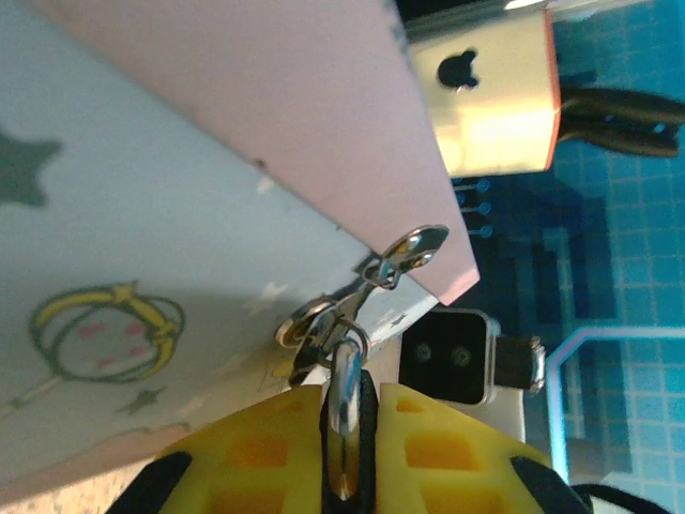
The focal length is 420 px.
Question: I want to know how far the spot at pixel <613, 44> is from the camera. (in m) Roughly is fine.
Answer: Depth: 0.61 m.

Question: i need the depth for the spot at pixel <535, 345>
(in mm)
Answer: It's 185 mm away.

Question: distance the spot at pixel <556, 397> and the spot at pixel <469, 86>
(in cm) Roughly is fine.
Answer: Approximately 45 cm.

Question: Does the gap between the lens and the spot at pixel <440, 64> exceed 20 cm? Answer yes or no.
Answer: Yes

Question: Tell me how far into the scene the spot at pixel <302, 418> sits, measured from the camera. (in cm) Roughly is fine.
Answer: Depth: 7 cm.

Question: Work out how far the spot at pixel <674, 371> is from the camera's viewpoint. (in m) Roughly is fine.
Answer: Looks like 0.54 m.

